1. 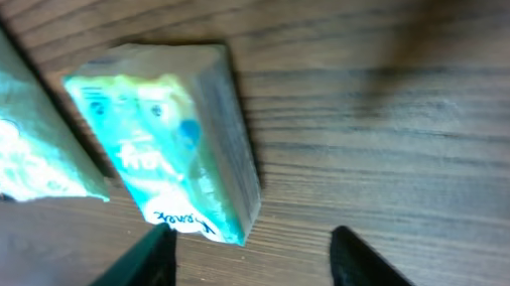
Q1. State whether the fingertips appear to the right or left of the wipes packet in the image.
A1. right

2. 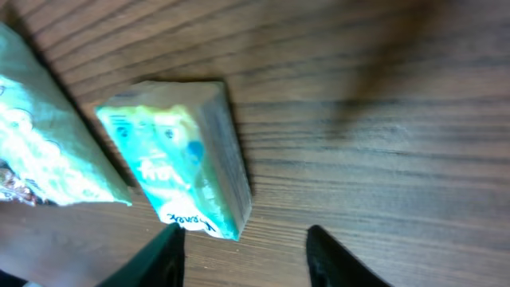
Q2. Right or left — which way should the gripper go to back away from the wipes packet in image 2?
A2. right

